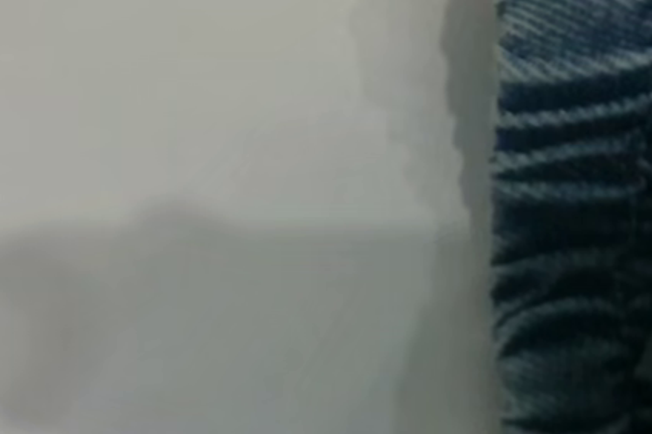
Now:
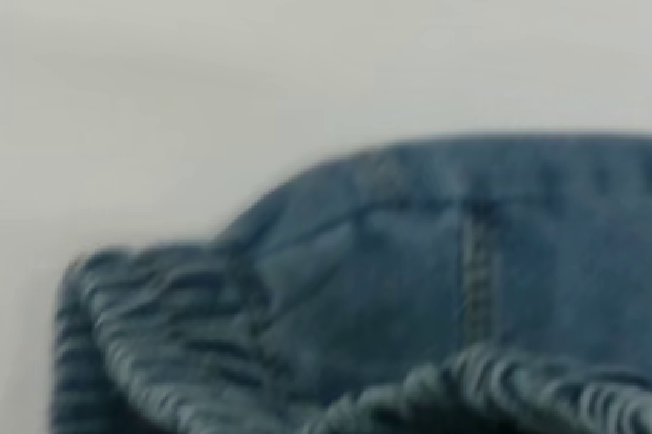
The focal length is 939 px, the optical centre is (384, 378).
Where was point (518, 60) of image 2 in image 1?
out of view
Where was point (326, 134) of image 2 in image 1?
out of view
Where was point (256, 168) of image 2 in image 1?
out of view
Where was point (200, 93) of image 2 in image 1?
out of view
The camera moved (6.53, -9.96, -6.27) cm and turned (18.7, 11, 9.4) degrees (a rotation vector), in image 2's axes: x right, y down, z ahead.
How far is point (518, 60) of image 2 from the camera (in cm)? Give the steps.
In image 1: out of view, so can't triangulate
Depth by eye ≈ 35.3 cm
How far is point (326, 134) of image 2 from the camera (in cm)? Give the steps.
In image 1: out of view, so can't triangulate
Depth by eye ≈ 30.4 cm
